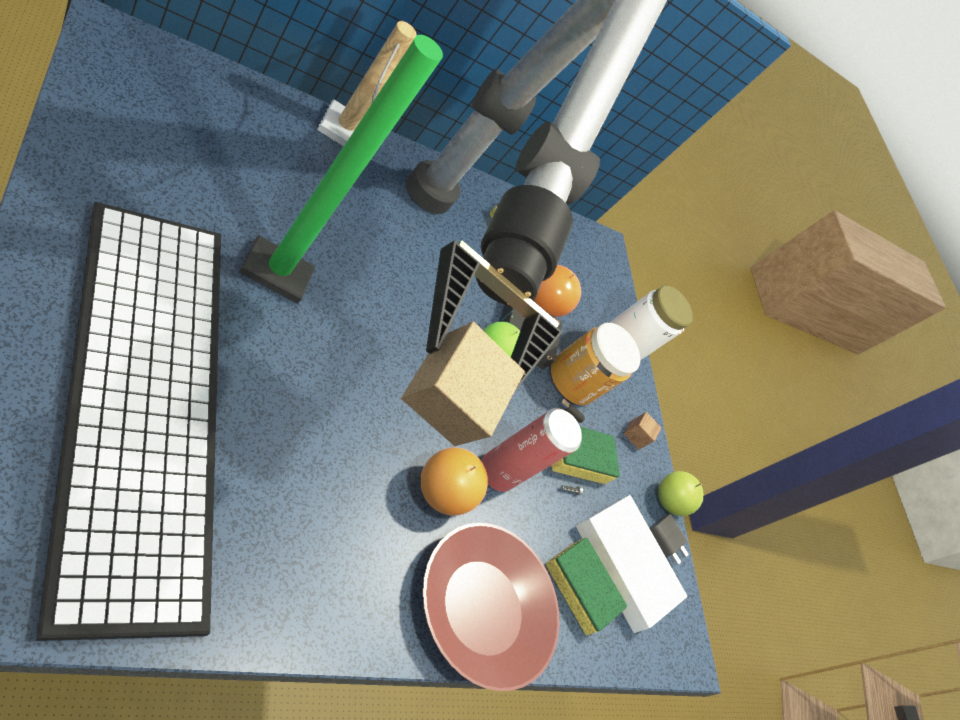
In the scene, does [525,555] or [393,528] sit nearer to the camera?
[393,528]

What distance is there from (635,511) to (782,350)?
2.65 meters

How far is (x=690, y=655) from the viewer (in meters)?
0.98

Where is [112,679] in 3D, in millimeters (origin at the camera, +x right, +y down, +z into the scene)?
(-657, 572, 1373)

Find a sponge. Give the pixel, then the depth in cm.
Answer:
(591,458), 100.5 cm

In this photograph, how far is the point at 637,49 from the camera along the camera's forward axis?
2.392ft

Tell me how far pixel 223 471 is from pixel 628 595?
1.653ft

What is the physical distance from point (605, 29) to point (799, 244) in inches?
116.81

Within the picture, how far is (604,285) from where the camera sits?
1.27 m

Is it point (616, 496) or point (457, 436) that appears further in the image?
point (616, 496)

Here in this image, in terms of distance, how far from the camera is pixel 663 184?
11.489 ft

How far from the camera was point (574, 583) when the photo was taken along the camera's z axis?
894mm

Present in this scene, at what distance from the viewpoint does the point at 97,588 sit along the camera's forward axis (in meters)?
0.62

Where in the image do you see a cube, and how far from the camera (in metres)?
[642, 430], 1.094 metres

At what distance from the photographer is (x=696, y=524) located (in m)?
2.45

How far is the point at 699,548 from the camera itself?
2442 mm

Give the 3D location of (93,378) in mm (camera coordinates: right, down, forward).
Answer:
(-353, 17, 700)

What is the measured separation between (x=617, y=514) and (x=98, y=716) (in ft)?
3.29

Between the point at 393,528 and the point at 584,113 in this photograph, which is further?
the point at 393,528
